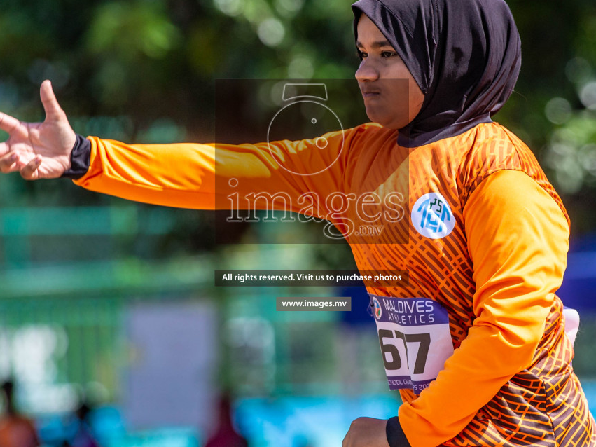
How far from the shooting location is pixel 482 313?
14.4 ft

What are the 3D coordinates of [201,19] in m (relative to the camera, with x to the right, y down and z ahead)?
(-0.55, -1.15, 13.06)

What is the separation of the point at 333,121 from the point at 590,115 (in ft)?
15.3

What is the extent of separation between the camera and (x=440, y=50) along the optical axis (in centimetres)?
471

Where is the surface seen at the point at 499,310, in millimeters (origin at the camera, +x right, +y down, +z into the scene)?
(377, 163, 4340)

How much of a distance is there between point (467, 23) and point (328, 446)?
25780 millimetres

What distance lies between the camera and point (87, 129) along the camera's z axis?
15064 mm

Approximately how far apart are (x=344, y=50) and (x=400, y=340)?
7.63m

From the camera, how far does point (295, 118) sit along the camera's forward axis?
5697 mm

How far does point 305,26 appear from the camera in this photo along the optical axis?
12.5m

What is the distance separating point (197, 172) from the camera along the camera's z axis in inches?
205

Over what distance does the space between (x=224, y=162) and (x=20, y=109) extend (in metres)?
10.4

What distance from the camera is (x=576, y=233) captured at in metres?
15.1

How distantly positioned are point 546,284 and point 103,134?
442 inches

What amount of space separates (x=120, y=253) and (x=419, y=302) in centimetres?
2840

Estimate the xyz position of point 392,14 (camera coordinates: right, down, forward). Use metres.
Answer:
(0.19, -0.42, 4.66)

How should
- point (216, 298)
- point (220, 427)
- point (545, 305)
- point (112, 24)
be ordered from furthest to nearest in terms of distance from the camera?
1. point (216, 298)
2. point (220, 427)
3. point (112, 24)
4. point (545, 305)

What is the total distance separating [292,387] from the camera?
33.3 meters

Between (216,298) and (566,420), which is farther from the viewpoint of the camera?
(216,298)

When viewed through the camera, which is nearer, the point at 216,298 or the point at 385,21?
the point at 385,21

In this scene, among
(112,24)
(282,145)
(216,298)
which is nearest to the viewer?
(282,145)

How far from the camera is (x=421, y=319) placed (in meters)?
4.75

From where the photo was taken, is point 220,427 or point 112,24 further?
point 220,427
